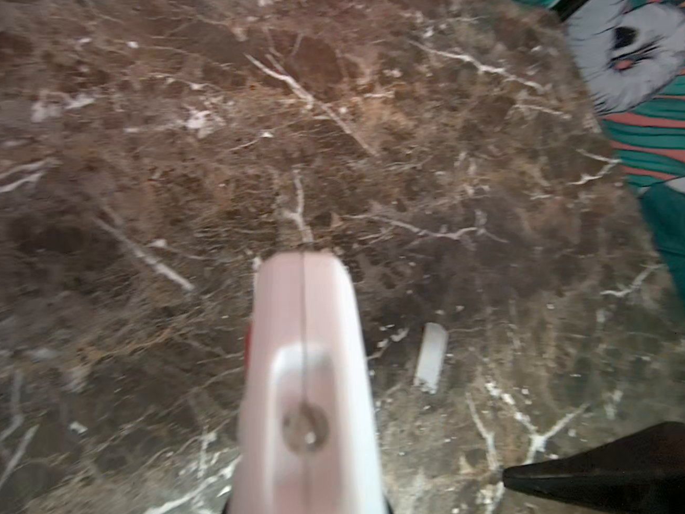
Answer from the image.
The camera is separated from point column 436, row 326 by 0.371 m.
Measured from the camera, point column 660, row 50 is 0.665 m away.
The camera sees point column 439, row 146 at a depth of 0.451 m.
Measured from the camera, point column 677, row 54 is 0.649 m away.
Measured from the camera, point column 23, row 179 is 0.226 m away.
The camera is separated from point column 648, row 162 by 0.698 m.
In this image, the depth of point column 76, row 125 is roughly 0.252 m.
